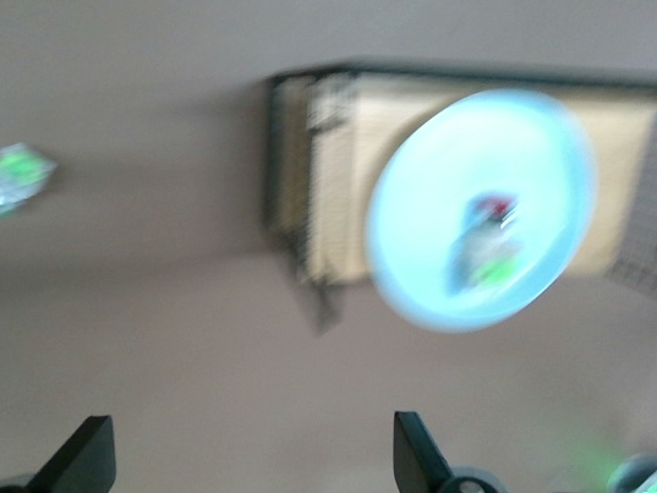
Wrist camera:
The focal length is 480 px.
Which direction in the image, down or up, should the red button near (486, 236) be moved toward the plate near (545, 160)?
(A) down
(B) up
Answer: B
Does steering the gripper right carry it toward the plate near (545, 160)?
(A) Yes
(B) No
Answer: A
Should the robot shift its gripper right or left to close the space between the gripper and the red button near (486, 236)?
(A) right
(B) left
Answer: A
